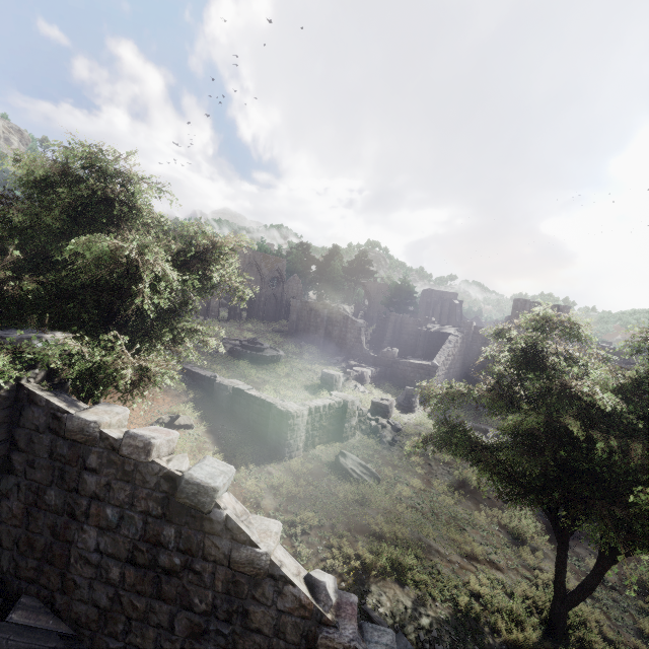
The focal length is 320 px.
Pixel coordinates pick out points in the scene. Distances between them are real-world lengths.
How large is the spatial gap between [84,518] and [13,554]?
1748mm

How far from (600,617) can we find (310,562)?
9838 millimetres

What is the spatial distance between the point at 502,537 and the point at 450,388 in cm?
823

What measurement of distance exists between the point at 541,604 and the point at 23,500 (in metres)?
15.2

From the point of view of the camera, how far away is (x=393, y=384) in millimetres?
33562

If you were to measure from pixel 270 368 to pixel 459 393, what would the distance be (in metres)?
19.9

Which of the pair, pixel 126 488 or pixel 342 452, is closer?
pixel 126 488

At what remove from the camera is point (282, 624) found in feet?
18.0

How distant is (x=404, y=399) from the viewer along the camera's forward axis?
91.4 ft

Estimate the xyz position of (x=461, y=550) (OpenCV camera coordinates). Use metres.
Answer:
(5.26, 8.64, 12.43)

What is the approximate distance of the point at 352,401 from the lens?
19156mm

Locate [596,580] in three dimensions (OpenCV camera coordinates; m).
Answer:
(7.87, 7.40, 9.38)

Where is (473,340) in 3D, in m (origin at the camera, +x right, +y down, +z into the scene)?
(17.68, 1.87, 38.62)

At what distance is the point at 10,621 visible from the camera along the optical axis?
19.1 feet

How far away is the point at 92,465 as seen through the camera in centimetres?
598

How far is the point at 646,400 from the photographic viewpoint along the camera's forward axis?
8.14m

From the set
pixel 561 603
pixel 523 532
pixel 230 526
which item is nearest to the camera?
pixel 230 526

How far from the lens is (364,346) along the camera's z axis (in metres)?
36.9

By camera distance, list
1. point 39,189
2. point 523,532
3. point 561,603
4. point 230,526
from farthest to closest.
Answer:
point 523,532, point 561,603, point 39,189, point 230,526

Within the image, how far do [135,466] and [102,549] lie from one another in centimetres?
167

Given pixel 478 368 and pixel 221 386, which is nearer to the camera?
pixel 221 386

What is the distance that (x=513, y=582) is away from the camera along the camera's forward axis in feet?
38.2

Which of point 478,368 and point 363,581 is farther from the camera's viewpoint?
point 478,368
